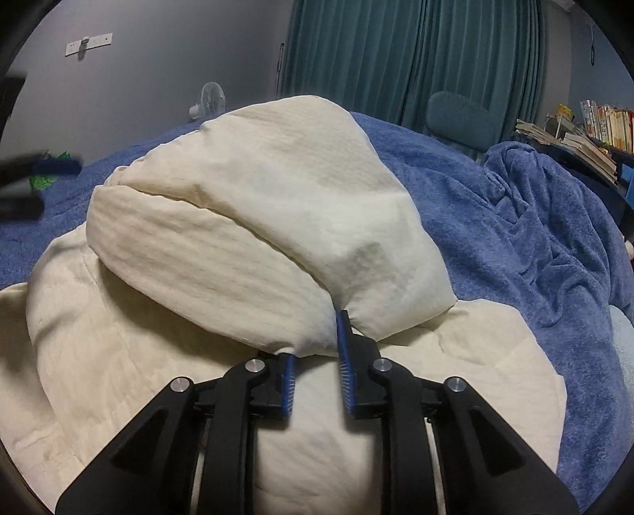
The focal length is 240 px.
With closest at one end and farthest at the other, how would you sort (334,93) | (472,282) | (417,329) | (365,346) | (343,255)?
(365,346)
(343,255)
(417,329)
(472,282)
(334,93)

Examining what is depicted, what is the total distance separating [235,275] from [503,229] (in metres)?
0.500

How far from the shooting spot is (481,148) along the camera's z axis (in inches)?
35.33

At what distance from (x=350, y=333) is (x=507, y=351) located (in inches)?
6.55

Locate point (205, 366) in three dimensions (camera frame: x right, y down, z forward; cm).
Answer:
(-5.5, 5.2, 10.3)

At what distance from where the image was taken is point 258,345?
0.324ft

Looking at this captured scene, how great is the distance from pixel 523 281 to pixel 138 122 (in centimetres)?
192.3

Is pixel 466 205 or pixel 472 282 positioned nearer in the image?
pixel 472 282

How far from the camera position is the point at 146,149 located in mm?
516

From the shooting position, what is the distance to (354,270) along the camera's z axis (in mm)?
133

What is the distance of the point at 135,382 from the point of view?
0.288 feet

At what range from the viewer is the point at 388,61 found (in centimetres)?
144.6

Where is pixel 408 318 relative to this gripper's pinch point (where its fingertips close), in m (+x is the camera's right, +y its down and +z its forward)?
(0.061, 0.003, 0.027)

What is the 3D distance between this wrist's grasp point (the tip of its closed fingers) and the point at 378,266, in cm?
5.0

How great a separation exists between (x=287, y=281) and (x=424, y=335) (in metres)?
0.127

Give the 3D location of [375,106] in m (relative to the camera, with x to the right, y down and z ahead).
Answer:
(0.491, -1.301, 1.729)

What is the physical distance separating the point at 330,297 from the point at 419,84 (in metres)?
2.079

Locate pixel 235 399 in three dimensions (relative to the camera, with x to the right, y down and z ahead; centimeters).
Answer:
(-2.5, 4.2, 6.3)

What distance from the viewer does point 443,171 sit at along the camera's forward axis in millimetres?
479

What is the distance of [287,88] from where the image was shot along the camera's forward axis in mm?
1924

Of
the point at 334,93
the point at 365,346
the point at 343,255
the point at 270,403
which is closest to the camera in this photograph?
the point at 270,403

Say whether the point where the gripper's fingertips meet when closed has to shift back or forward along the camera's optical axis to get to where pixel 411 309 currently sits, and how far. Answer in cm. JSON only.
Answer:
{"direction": "forward", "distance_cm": 2.5}

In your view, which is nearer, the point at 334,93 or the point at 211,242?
the point at 211,242

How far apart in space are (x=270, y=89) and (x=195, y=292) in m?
2.594

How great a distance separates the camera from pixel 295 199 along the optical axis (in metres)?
0.135

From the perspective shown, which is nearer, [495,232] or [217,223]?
[217,223]

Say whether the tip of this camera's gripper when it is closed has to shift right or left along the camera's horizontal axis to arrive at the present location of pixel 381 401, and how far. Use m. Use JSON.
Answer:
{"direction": "right", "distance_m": 0.019}
